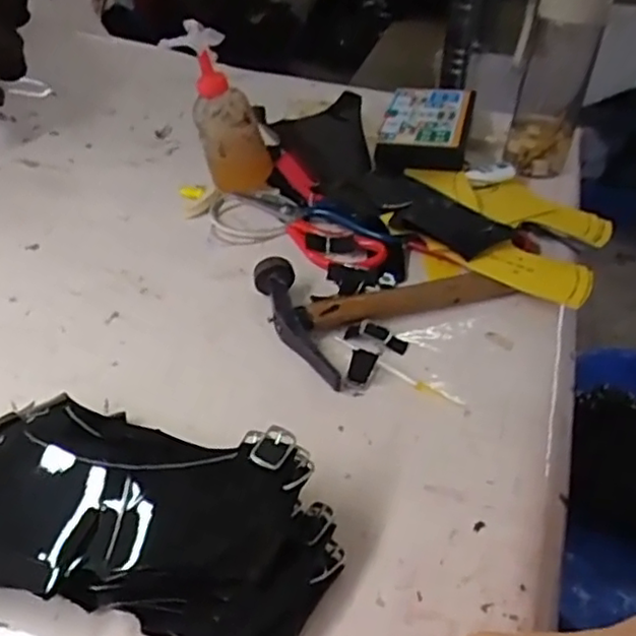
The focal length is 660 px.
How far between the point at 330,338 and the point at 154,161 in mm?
346

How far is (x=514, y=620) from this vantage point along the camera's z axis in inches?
14.44

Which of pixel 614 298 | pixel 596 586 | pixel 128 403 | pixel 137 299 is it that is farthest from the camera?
pixel 614 298

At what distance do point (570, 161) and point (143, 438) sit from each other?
0.542 m

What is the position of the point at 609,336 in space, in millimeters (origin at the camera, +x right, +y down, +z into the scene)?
(648, 42, 1472)

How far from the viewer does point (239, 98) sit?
64.4 cm

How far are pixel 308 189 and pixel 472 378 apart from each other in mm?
271

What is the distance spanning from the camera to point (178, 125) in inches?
31.01

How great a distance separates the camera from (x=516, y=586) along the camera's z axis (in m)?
0.380

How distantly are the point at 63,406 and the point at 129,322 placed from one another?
13.5 cm

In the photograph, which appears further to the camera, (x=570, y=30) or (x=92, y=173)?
(x=92, y=173)

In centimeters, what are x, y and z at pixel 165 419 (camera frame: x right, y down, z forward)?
(-10.8, 7.1, 46.6)

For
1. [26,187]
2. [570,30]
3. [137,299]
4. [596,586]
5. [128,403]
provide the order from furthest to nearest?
[596,586]
[26,187]
[570,30]
[137,299]
[128,403]

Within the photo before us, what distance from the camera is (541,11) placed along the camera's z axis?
64.6 centimetres

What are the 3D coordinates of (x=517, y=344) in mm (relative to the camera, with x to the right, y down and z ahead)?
(161, 22, 534)

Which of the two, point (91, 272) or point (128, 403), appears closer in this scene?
point (128, 403)

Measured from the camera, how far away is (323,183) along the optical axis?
25.73 inches

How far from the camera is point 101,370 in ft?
1.643

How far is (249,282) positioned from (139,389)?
14.4 centimetres

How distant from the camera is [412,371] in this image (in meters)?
0.505

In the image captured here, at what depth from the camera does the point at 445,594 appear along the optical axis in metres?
0.377

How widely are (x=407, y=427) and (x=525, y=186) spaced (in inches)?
14.49

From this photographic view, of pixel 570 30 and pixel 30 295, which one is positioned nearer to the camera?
pixel 30 295
